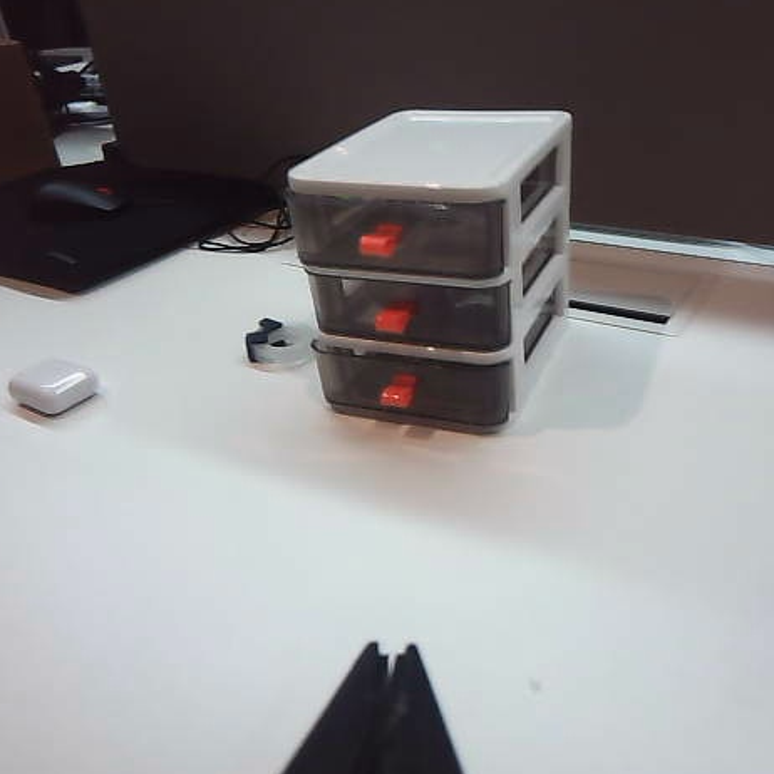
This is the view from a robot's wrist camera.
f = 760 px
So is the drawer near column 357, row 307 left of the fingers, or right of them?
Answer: Left.
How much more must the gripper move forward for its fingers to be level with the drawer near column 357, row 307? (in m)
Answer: 0.355m.
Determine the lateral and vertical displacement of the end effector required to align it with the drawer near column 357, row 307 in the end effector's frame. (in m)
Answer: 0.064m left, 0.123m down.
